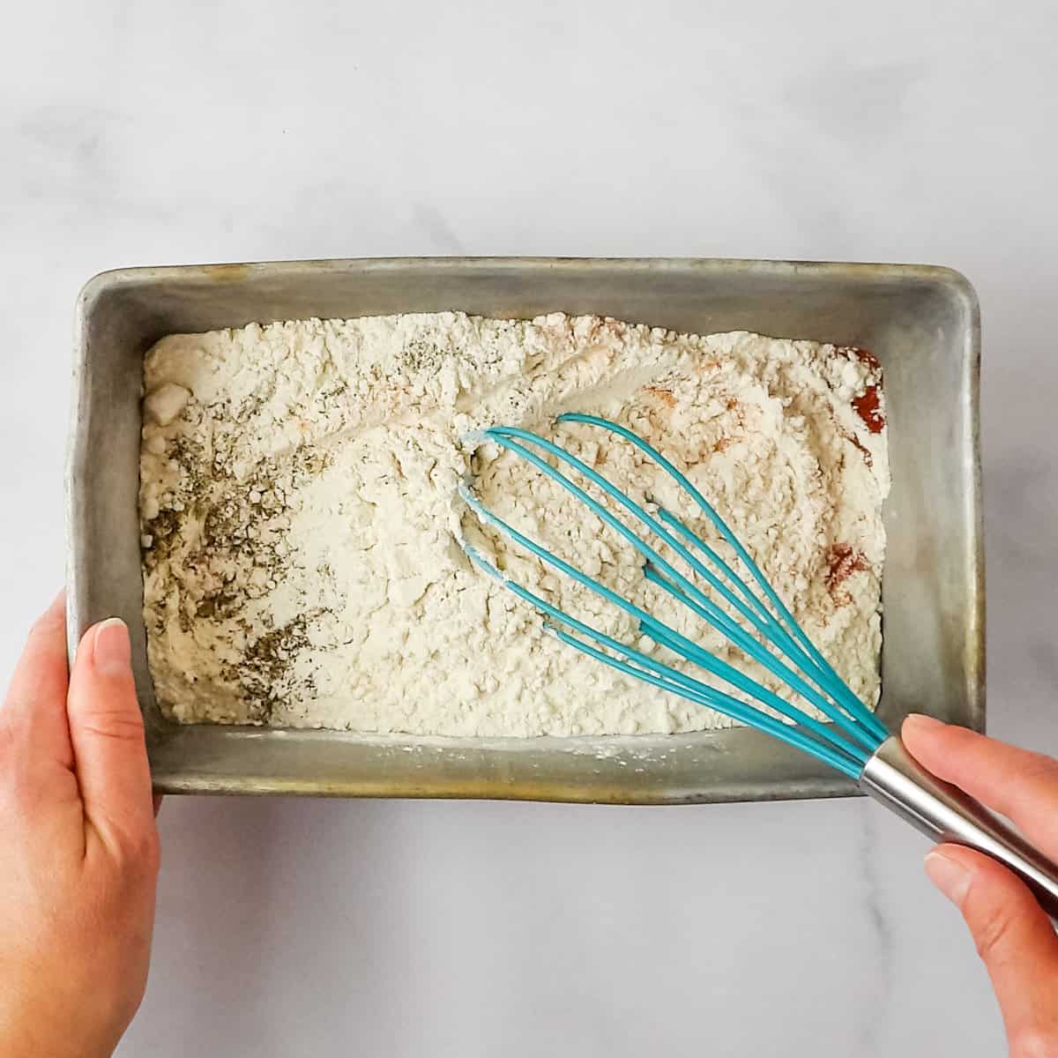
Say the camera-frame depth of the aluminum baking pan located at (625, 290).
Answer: 39.3 cm.
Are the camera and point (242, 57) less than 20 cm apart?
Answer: Nope.
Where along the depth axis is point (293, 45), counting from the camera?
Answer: 44.4 cm.
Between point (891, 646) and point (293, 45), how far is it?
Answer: 24.0 cm.
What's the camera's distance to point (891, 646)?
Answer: 40.8 cm.
